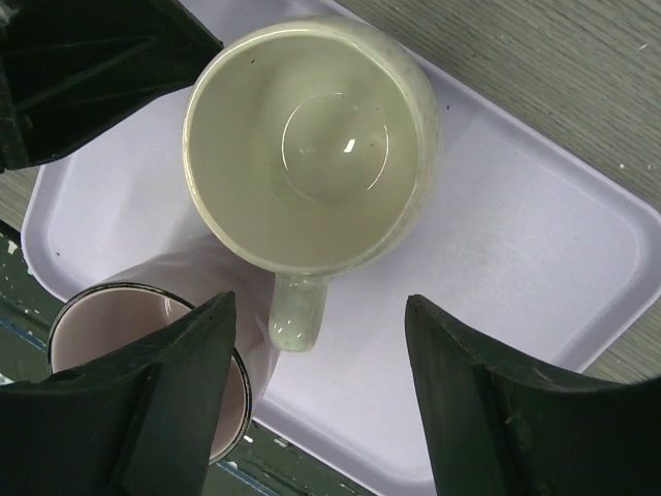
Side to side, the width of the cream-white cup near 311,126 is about 8 cm.
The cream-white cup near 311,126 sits 20 cm from the camera.
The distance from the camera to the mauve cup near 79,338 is 17 cm.
